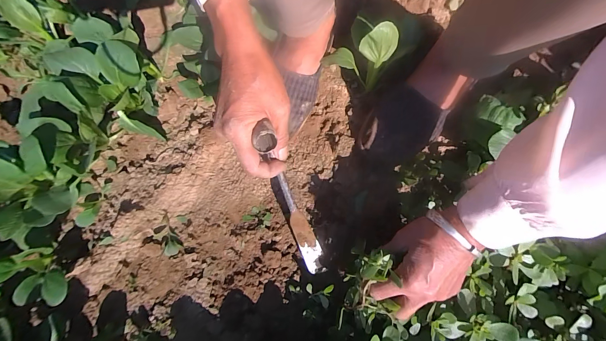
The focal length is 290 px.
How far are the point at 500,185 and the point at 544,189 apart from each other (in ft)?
0.117

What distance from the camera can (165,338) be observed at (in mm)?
366

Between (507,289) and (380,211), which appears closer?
(507,289)

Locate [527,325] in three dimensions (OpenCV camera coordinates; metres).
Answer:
(0.237, 0.164, 0.305)

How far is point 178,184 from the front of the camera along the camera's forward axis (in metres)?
0.418

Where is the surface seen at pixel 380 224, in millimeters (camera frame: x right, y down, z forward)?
(109, 75, 404)

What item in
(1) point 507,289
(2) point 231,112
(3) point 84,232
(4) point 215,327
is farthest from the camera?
(3) point 84,232

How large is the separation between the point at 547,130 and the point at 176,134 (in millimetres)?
465

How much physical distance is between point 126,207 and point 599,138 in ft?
1.681

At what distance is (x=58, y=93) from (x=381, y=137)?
40.9cm

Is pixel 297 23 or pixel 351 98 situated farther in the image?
pixel 351 98

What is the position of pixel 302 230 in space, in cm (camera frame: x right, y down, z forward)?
(0.0, 7.4, 35.8)

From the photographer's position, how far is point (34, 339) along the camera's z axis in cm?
37.1

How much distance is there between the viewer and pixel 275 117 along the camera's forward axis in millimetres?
278

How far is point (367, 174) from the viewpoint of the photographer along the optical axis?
1.370 ft

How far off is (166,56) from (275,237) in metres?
0.363

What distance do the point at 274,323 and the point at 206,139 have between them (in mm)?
268

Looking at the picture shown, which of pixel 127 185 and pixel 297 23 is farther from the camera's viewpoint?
pixel 127 185

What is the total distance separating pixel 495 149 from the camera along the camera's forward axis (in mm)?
345

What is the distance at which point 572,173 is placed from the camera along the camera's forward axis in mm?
212

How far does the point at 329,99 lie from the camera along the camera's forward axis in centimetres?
45.7

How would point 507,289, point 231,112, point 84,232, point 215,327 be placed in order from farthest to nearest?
point 84,232, point 215,327, point 507,289, point 231,112

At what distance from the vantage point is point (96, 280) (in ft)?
1.266
